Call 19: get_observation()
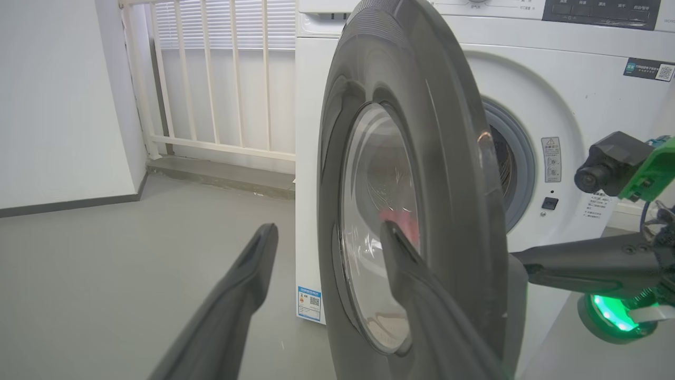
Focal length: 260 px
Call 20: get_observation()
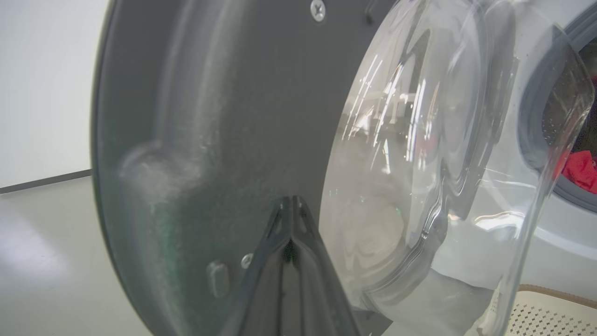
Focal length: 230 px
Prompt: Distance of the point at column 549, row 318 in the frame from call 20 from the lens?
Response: The distance from the camera to the point at column 549, row 318 in the frame from call 20 is 0.42 m.

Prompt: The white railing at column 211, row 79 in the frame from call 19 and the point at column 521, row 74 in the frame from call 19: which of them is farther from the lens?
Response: As for the white railing at column 211, row 79 in the frame from call 19 and the point at column 521, row 74 in the frame from call 19, the farther away is the white railing at column 211, row 79 in the frame from call 19.

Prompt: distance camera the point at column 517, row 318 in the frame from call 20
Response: The camera is separated from the point at column 517, row 318 in the frame from call 20 by 0.46 m.

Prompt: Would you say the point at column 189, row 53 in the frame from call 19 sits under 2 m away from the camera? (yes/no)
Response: yes

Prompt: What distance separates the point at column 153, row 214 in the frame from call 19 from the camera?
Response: The depth of the point at column 153, row 214 in the frame from call 19 is 1.34 m.

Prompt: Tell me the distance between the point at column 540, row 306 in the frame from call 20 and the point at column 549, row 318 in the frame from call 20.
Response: Taking depth into account, the point at column 540, row 306 in the frame from call 20 and the point at column 549, row 318 in the frame from call 20 are 0.03 m apart.

